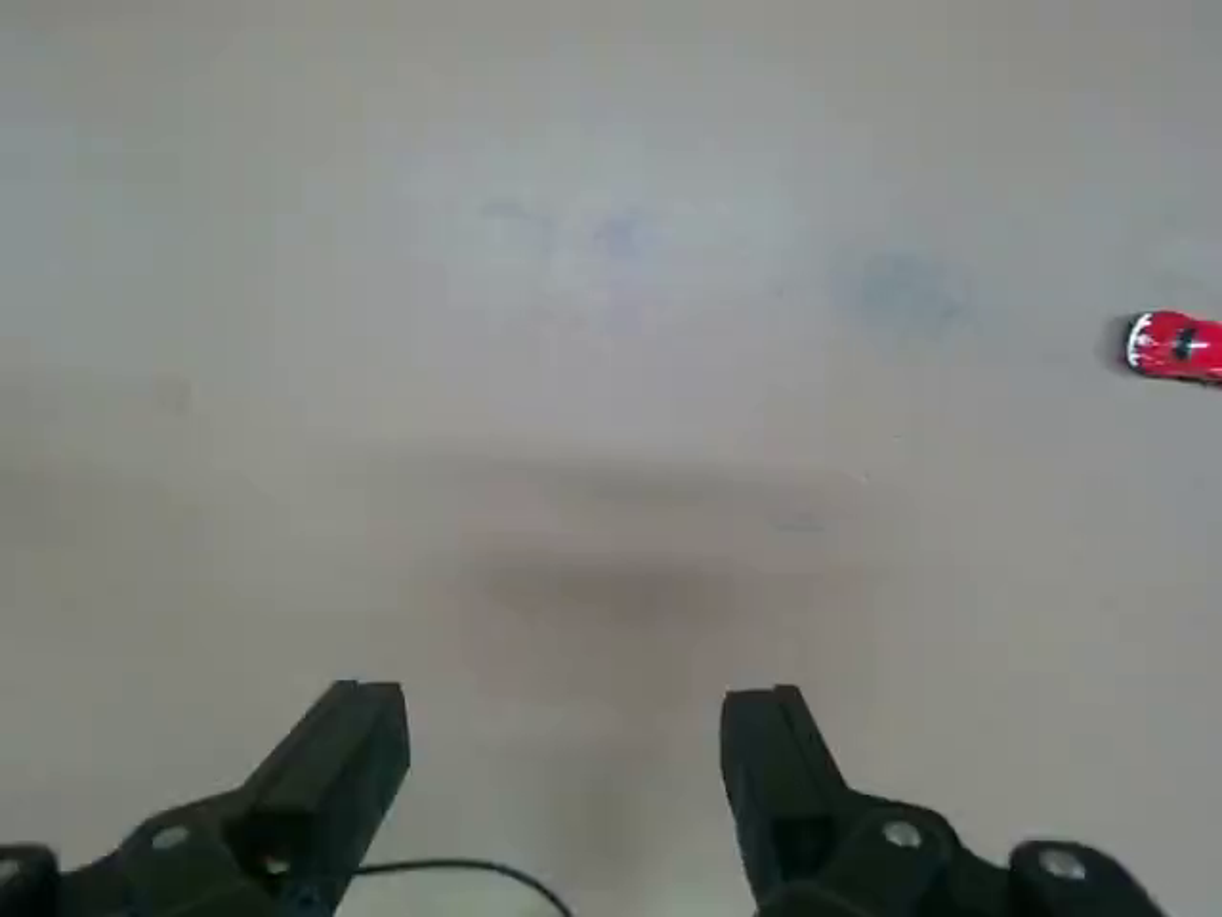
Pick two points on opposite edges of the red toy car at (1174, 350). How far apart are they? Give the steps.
Real size ~ 4.7 cm
Edges: (1171, 378), (1179, 313)
Size in pixels = sqrt((1179 - 1171)**2 + (378 - 313)**2) = 65 px
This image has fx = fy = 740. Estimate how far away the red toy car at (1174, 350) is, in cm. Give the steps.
Depth = focal length * real size / size in pixels = 740 * 4.7 / 65 = 53.5 cm
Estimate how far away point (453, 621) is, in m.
0.58
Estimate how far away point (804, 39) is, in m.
0.51
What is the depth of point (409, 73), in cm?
51.2
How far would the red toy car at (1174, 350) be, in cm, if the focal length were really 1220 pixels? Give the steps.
Depth = focal length * real size / size in pixels = 1220 * 4.7 / 65 = 88.2 cm
